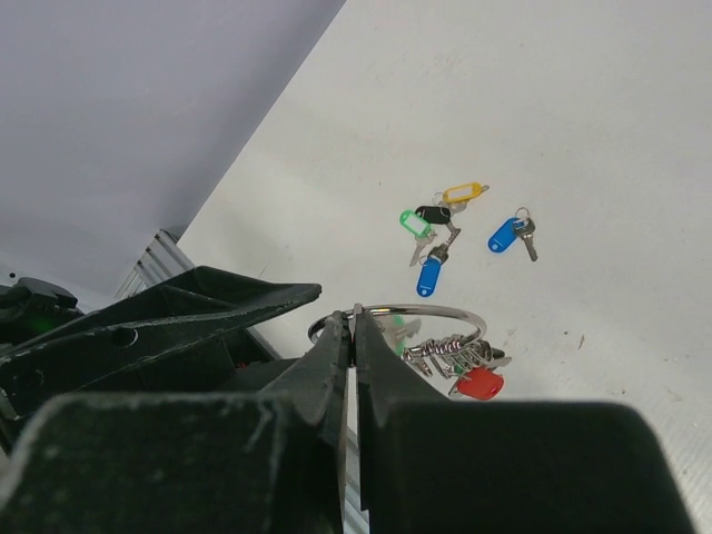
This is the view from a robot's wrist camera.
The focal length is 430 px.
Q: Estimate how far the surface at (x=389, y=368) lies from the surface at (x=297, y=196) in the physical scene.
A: about 597 mm
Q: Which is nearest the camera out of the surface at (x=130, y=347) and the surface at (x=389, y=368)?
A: the surface at (x=389, y=368)
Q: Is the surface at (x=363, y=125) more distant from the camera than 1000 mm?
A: no
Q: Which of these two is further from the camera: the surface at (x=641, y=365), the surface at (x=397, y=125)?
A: the surface at (x=397, y=125)
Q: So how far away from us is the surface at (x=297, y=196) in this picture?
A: about 667 mm
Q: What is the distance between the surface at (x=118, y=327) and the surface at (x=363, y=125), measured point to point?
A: about 545 mm
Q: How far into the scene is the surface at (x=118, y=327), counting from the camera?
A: about 169 mm
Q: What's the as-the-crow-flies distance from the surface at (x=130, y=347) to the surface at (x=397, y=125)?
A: about 528 mm
